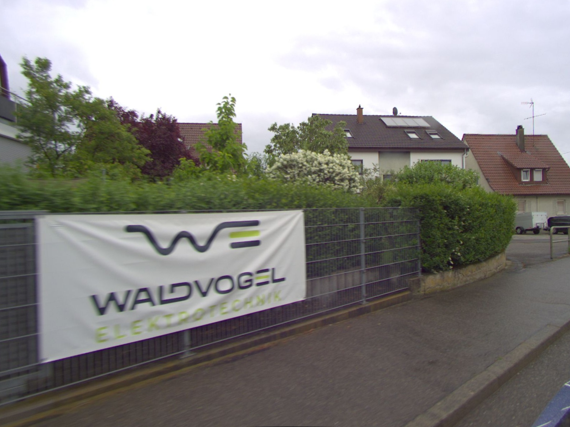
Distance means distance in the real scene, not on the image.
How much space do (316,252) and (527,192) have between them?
33.4 metres

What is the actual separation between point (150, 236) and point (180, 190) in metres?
0.93

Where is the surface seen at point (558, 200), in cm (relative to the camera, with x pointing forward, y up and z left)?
(3182, 117, -2501)

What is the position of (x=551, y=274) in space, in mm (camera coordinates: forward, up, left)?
(7722, -1311, -5906)

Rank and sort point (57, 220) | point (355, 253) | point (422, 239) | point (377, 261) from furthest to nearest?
point (377, 261)
point (422, 239)
point (355, 253)
point (57, 220)

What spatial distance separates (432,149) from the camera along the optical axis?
100 feet

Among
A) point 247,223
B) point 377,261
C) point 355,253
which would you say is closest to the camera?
point 247,223

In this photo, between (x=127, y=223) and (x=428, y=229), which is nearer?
(x=127, y=223)

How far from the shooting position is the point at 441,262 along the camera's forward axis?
5.97 meters

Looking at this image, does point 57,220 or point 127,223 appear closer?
point 57,220

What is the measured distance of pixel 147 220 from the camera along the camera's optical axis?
9.75ft

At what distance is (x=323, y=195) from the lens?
16.7 ft

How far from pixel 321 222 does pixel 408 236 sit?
1.70 metres

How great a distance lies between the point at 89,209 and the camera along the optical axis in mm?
3083

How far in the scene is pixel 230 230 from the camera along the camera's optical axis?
345 centimetres

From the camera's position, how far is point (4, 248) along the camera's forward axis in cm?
255

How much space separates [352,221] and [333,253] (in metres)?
0.64

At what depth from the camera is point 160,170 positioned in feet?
45.3

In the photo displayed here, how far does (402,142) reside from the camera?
3041 cm

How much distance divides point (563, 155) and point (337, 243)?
132 ft

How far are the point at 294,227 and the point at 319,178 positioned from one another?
8.55ft

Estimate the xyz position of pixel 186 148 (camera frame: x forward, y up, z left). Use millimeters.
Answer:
(16589, 2933, 4575)

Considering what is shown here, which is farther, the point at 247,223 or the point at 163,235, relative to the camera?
the point at 247,223
